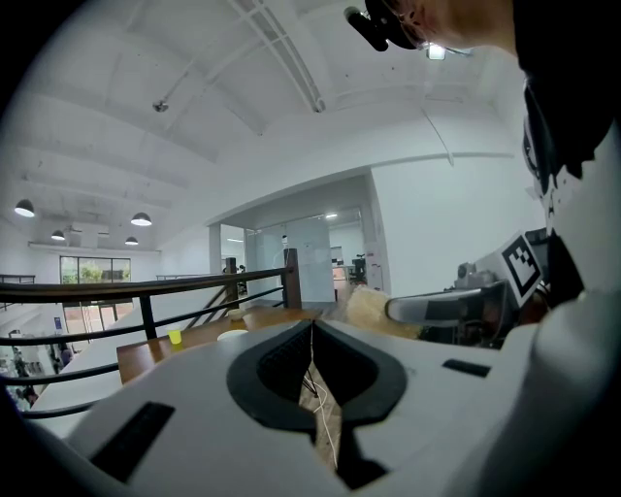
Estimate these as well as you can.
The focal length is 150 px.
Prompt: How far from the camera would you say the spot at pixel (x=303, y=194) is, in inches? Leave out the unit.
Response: 132.4

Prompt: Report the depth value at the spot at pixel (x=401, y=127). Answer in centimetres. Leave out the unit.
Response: 141.3

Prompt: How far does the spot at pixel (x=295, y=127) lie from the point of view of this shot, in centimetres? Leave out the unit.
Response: 204.3

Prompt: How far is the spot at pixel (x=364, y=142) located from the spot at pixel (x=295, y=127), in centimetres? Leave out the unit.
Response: 122.1

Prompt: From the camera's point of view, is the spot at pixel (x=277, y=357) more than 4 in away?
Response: no

